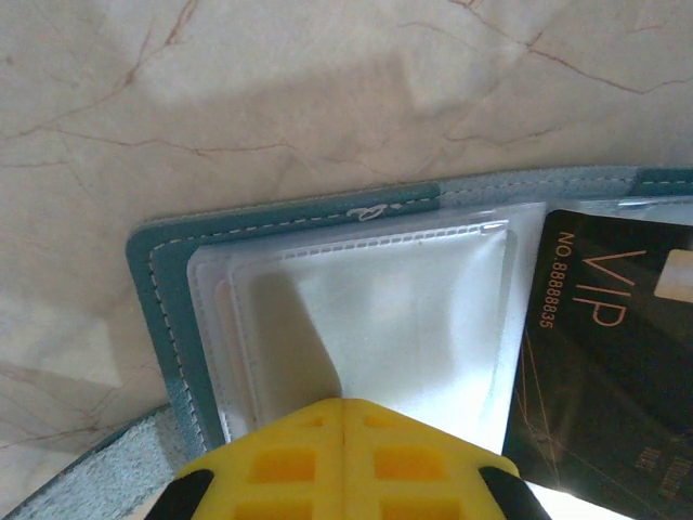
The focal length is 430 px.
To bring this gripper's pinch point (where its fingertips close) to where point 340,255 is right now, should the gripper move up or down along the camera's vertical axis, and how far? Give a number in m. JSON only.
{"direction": "up", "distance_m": 0.036}

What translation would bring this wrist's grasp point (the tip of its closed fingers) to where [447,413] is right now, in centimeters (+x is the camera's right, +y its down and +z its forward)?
(2.5, 0.1, 0.8)

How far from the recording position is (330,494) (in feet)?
0.19

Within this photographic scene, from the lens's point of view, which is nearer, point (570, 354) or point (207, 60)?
point (207, 60)

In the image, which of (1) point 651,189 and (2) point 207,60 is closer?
(2) point 207,60

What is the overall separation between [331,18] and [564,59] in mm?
46

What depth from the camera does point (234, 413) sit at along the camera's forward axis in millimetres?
86

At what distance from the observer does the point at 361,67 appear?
7.1cm

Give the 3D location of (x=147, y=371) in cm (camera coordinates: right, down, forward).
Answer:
(-3.9, 2.2, 8.6)

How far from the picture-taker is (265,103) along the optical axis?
70mm

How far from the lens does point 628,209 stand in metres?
0.09

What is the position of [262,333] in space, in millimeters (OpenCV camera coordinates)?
(-14, 13, 79)

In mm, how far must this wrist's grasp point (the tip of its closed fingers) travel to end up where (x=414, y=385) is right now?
17

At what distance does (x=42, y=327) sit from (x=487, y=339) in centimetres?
8.9

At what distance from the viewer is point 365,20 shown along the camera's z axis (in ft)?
0.22

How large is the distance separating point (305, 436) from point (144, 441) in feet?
0.13

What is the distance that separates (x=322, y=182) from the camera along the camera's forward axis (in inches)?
3.08

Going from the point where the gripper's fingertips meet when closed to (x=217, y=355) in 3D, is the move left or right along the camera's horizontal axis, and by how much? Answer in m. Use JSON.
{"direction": "left", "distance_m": 0.024}

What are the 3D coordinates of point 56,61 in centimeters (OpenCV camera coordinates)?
(-4.1, -2.9, 6.0)

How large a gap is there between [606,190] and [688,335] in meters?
0.03

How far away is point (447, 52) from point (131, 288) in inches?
2.78

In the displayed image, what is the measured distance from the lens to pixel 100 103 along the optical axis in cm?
6.4

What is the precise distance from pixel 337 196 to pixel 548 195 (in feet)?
0.15

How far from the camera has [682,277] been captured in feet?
0.25
